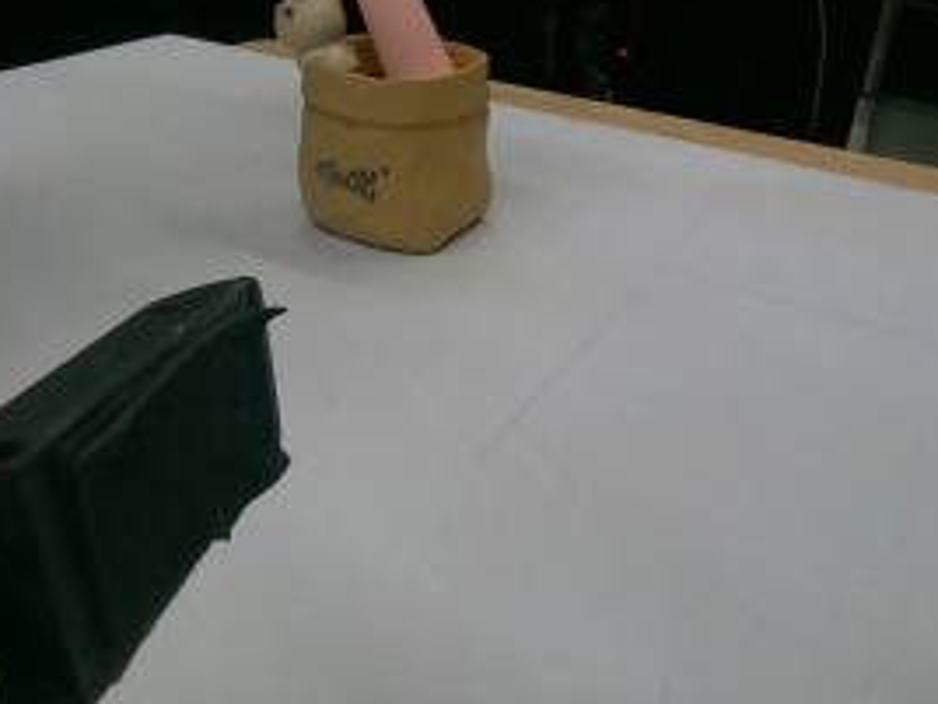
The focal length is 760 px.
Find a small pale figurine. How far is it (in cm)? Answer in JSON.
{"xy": [309, 12], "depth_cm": 29.4}
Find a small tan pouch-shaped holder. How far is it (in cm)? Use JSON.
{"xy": [397, 169], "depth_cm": 30.7}
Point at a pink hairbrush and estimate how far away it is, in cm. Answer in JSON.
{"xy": [397, 15], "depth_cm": 30.5}
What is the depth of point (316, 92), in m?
0.30
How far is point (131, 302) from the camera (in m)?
0.29
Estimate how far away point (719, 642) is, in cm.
17.4
